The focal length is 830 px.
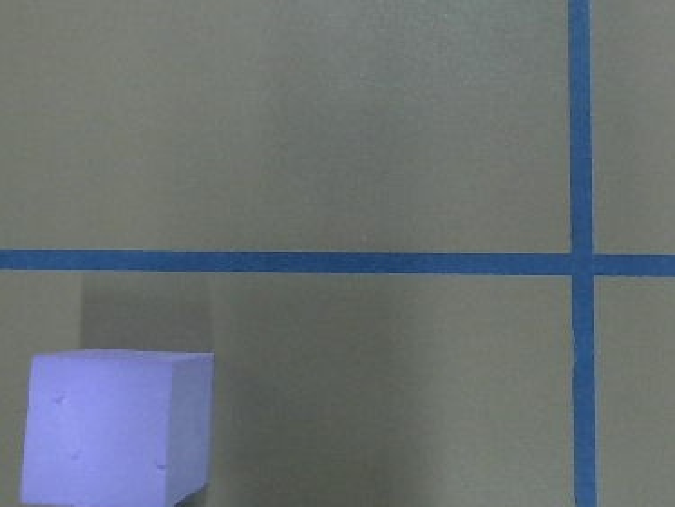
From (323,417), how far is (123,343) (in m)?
0.103

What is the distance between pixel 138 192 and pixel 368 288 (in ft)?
0.407

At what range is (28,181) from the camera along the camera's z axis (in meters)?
0.426

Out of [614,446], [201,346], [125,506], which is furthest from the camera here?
[201,346]

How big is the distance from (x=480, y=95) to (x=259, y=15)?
0.386 feet

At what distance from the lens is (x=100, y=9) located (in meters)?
0.427

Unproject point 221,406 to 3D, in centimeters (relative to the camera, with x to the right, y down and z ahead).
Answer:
(-5.5, 7.2, 40.4)

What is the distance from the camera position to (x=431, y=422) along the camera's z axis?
0.390m

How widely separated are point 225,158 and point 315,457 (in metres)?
0.149

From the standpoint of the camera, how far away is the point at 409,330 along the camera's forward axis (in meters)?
0.394

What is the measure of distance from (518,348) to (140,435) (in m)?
0.170

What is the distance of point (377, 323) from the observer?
39.6 cm

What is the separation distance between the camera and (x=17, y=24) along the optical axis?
17.03 inches

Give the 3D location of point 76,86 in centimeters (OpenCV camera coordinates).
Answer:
(-13.2, -8.5, 42.6)

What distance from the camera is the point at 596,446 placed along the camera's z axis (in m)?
0.379

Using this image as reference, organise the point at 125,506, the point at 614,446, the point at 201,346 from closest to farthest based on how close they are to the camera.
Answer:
the point at 125,506, the point at 614,446, the point at 201,346

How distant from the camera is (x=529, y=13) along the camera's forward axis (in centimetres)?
39.6

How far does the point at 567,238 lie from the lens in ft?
1.268

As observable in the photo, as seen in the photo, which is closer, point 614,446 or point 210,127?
point 614,446

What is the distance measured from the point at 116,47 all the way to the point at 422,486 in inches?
10.31

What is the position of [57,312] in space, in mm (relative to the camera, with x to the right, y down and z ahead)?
(-137, 28, 419)

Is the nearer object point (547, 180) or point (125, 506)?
point (125, 506)

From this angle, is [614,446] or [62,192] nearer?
[614,446]
